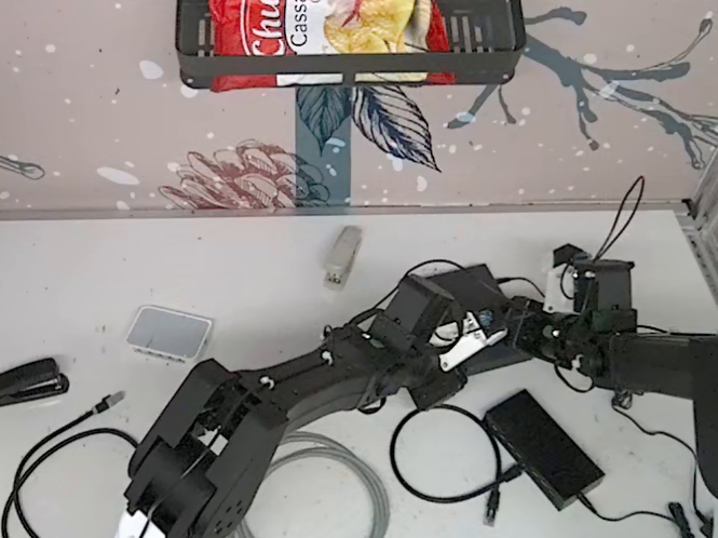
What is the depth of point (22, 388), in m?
1.005
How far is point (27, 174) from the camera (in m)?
1.220
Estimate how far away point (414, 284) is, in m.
0.851
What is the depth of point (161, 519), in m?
0.646
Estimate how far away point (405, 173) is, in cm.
123.2
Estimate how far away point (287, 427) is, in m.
0.622
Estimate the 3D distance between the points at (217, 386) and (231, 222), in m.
0.653
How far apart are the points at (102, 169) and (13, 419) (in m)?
0.415
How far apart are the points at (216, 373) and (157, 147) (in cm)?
61.8
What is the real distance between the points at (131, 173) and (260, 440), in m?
0.714
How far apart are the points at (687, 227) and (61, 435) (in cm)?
100.1
